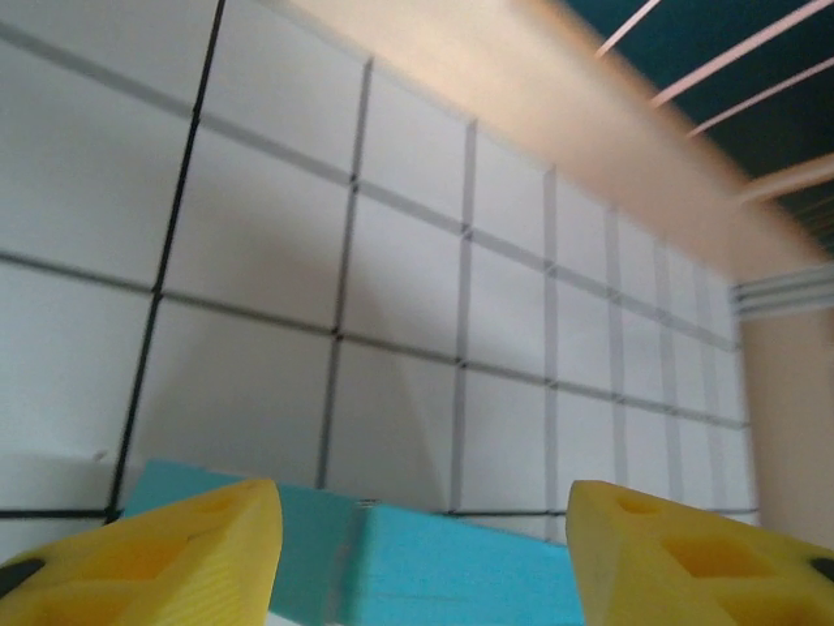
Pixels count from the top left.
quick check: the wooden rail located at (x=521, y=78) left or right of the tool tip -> right
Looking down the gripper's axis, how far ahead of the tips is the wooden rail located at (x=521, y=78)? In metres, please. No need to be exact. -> 0.34 metres
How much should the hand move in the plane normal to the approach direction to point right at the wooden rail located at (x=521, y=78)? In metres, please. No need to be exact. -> 0.07 metres right, 0.06 metres up
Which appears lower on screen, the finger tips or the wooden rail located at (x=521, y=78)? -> the finger tips
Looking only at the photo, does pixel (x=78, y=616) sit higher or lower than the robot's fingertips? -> lower
